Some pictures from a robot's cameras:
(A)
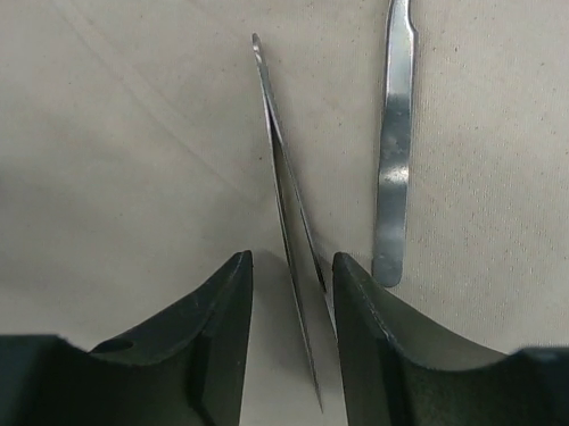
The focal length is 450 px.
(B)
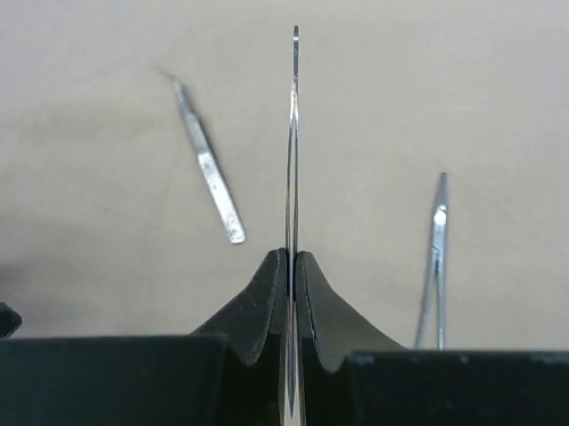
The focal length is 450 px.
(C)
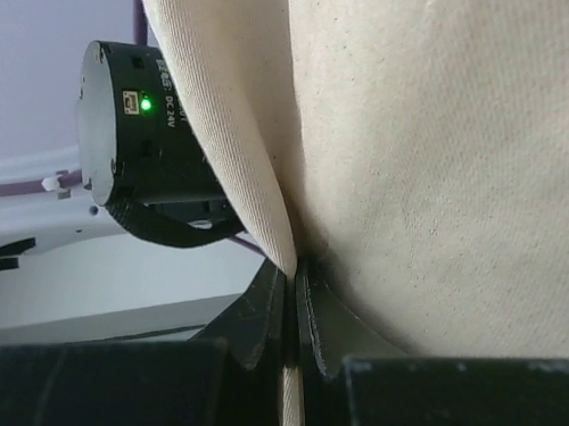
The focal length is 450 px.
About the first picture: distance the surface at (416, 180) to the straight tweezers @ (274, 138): 4.7 cm
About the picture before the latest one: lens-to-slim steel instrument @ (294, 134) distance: 27.0 cm
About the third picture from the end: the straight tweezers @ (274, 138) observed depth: 14.4 cm
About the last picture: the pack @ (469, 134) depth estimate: 9.0 cm
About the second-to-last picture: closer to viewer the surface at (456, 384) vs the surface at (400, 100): The surface at (456, 384)
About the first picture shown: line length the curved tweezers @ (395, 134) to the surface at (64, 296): 13.0 cm
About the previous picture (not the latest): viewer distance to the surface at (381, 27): 26.8 cm
